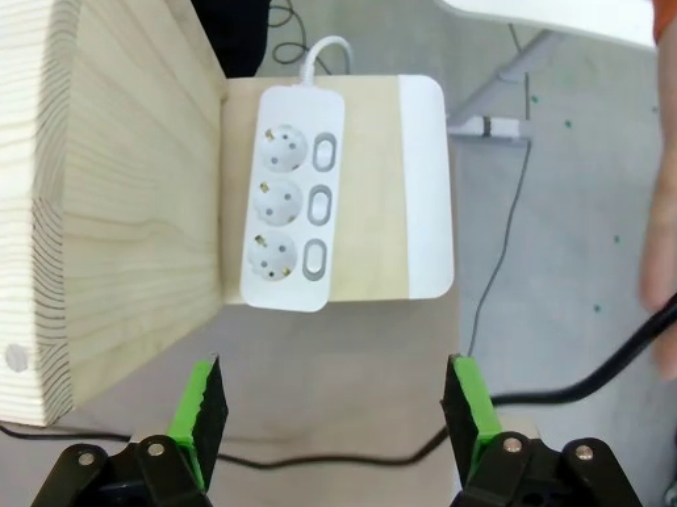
closer one (the point at 288,262, the point at 534,214):
the point at 288,262
spatial distance the white power strip @ 291,216 to the point at 112,490:
28.7 centimeters
the point at 621,57 distance to camera:
146.7 centimeters
the white power strip @ 291,216 depth estimate:
36.4 centimeters
the point at 434,62 depth value:
141.2 centimeters
viewer distance to the point at 112,490:
8.9 centimeters
the point at 397,7 depth (from camera):
141.1 centimeters
